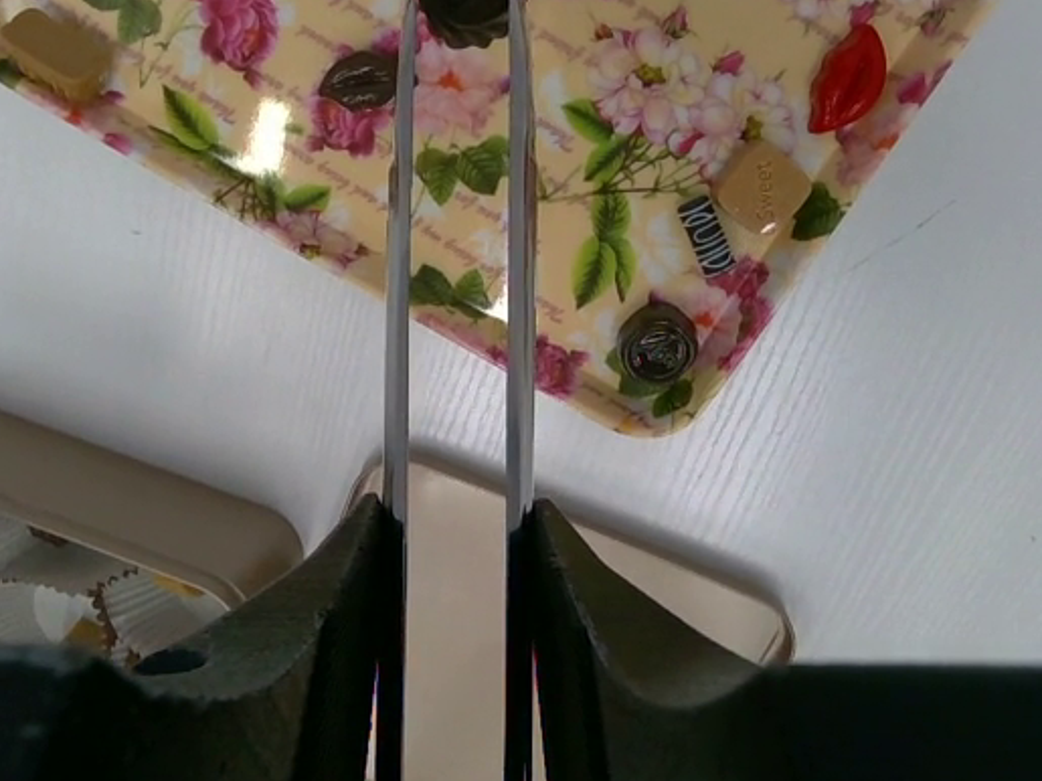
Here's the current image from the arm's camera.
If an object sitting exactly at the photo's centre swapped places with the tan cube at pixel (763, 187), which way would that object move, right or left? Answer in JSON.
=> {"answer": "right"}
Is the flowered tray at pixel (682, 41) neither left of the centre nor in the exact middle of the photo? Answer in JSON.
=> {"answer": "yes"}
